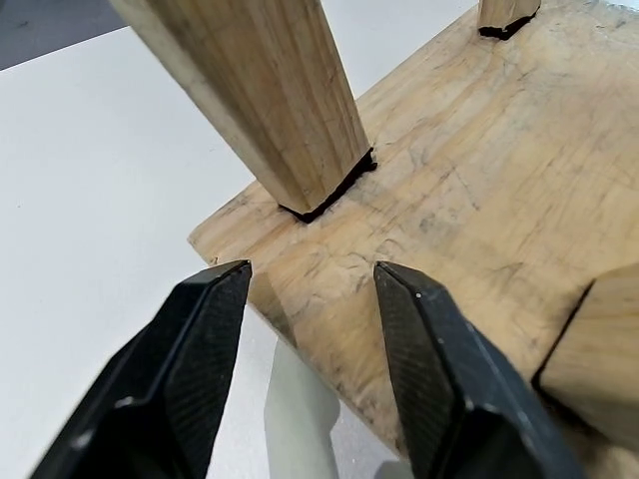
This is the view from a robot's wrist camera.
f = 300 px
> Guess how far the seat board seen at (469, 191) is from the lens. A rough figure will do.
Roughly 0.12 meters from the viewpoint.
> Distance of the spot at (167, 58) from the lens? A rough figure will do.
Estimated at 0.08 meters.
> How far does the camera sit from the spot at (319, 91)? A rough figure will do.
I'd estimate 0.10 meters.
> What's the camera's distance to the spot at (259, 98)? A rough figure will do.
About 0.09 meters.
